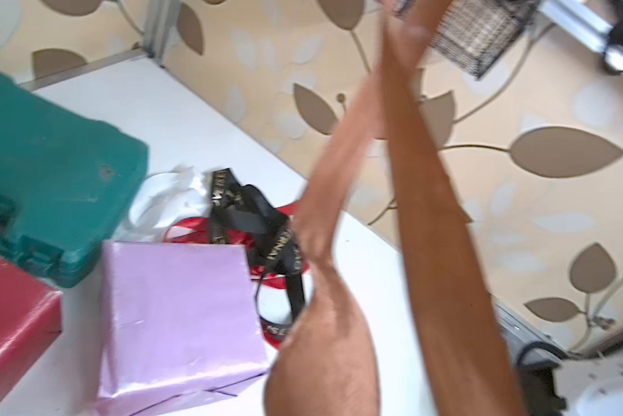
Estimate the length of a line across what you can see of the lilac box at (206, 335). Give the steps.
Actual size ~ 13.5 cm
Edges: (105, 332), (262, 337)
Apparent size = sqrt((262 - 105)**2 + (337 - 332)**2) = 157 px
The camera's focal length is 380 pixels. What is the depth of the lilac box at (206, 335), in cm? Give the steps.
Depth = focal length * actual size / apparent size = 380 * 13.5 / 157 = 32.7 cm
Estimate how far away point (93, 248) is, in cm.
38.1
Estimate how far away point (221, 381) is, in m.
0.336
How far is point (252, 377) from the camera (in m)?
0.356
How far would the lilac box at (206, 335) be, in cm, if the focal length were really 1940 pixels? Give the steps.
Depth = focal length * actual size / apparent size = 1940 * 13.5 / 157 = 166.8 cm
